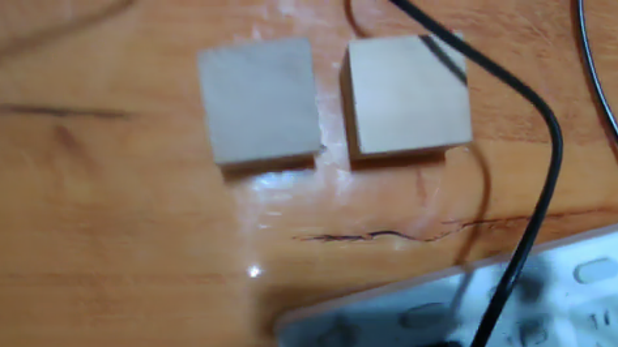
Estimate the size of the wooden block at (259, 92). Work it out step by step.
Physical size ≈ 5.0 cm
Opposite edges: (252, 43), (269, 159)
Size in pixels = sqrt((269 - 252)^2 + (159 - 43)^2) = 117 px
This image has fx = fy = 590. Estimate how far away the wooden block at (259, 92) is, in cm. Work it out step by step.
Distance from the camera = focal length * physical size / size in pixels = 590 * 5.0 / 117 = 25.2 cm
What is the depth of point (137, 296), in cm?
31.1
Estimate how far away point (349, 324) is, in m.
0.28
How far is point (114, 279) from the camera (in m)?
0.31
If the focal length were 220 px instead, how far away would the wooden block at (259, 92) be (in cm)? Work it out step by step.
Distance from the camera = focal length * physical size / size in pixels = 220 * 5.0 / 117 = 9.4 cm
